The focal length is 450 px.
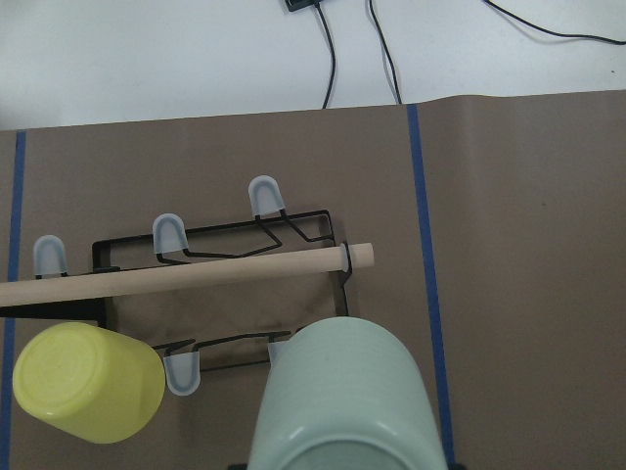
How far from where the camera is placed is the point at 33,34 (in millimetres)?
589

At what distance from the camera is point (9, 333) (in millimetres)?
429

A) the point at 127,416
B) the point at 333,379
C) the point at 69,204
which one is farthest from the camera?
the point at 69,204

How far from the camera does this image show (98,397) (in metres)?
0.268

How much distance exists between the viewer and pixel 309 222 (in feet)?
1.461

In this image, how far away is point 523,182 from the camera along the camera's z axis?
1.476 feet

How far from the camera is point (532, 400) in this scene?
1.364 feet

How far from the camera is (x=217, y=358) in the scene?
1.391ft

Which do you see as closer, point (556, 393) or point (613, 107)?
point (556, 393)

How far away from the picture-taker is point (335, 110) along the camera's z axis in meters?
0.464

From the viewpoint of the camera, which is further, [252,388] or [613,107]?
[613,107]

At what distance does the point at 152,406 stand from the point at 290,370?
8.63 inches

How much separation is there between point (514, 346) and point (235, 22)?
1.664 ft

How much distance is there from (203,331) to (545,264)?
0.332 m

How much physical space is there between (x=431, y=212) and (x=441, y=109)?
0.108m

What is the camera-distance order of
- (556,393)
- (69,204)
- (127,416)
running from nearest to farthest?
1. (127,416)
2. (556,393)
3. (69,204)

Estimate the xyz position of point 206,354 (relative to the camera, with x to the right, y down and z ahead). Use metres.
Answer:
(-0.099, 0.110, 0.425)

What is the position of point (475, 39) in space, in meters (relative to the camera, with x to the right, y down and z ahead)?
(0.210, -0.255, 0.586)

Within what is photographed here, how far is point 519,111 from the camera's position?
46.2 cm

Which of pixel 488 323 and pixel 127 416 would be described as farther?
pixel 488 323

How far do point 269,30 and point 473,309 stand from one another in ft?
1.400

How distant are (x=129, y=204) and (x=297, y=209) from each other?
0.548 feet

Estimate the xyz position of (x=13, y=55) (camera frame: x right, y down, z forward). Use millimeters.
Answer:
(-389, -235, 585)
